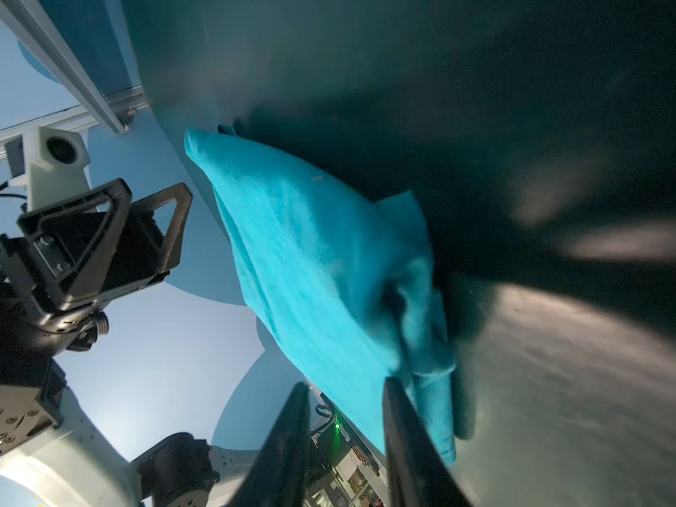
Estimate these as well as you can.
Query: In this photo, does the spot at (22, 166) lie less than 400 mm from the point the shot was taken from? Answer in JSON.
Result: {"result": true}
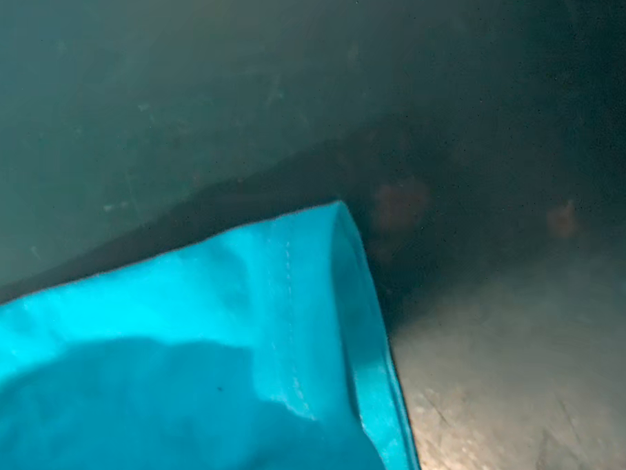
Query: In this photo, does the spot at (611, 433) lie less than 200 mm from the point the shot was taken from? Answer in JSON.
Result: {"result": true}
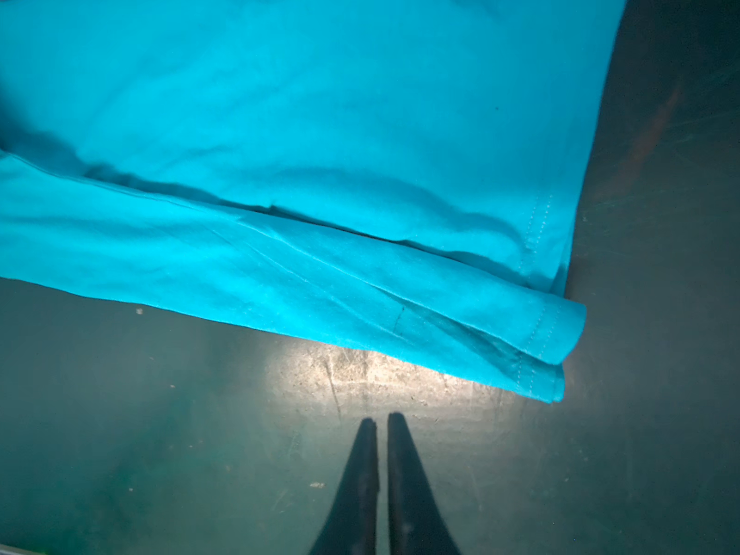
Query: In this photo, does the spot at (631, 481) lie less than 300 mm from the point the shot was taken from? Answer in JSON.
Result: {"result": true}
